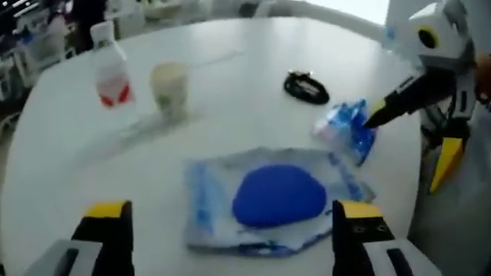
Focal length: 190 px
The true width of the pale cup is 2 inches.
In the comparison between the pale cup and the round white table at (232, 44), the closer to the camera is the pale cup.
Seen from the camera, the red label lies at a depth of 8 inches.
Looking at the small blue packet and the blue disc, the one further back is the small blue packet.
